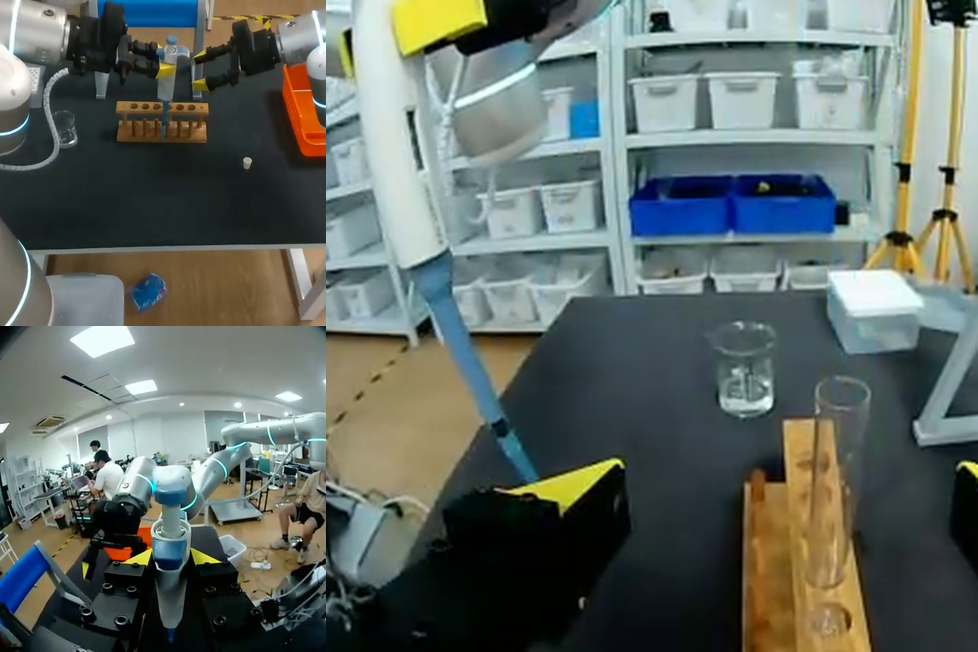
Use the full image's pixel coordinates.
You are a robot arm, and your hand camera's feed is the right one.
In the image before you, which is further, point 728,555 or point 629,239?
point 629,239

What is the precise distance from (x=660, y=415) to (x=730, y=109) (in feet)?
5.05

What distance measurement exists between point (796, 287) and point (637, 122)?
1032 millimetres

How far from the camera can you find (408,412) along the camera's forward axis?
191.5 cm

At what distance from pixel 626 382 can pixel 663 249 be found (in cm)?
181.2

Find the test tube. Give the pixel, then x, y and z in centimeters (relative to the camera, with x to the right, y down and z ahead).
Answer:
(844, 463), at (7.1, 5.4, 16.1)

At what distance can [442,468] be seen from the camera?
1578mm

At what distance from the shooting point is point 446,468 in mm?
1578

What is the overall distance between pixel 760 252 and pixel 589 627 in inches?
82.49

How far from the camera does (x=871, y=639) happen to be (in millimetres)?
226

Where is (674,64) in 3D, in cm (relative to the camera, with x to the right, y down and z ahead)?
(3.1, -125.4, 198.9)

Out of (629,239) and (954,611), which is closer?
(954,611)

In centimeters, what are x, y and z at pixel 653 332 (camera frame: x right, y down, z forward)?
(0.3, 0.9, 66.9)

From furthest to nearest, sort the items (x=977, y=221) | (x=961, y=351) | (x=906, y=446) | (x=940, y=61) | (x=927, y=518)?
(x=977, y=221) > (x=940, y=61) > (x=906, y=446) > (x=961, y=351) > (x=927, y=518)

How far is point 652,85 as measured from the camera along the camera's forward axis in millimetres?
1685

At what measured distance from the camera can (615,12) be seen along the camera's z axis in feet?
5.12

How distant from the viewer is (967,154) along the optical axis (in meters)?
1.90

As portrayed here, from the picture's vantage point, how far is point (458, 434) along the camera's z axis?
5.701 feet
